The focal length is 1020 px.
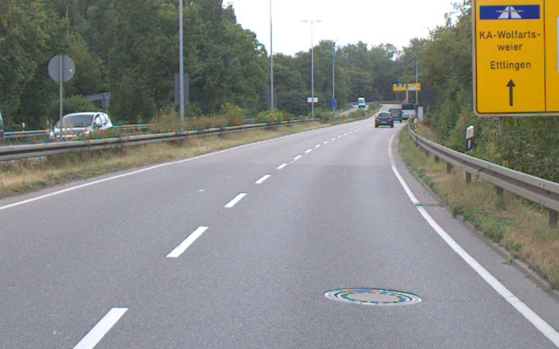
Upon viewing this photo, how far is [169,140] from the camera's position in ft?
131

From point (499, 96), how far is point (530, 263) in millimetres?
9464

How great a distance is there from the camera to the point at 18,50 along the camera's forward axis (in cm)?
6355

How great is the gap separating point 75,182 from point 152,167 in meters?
6.20

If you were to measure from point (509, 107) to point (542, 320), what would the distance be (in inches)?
472

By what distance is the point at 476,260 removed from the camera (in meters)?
11.5

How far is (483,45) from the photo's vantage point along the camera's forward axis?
774 inches

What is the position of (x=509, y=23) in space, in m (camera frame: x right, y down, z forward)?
(4.45, -2.79, 19.60)

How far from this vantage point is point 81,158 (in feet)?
96.6

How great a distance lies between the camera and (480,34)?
19.7m

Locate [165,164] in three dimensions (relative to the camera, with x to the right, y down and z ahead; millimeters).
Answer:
(-3348, -298, 30404)

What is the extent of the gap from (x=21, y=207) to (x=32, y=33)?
4869cm

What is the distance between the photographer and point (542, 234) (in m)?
11.9

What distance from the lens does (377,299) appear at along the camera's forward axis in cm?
906

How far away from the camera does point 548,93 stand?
19624 mm

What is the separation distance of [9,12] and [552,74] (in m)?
48.4

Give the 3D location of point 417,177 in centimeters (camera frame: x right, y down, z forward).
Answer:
(351, 5, 2590)
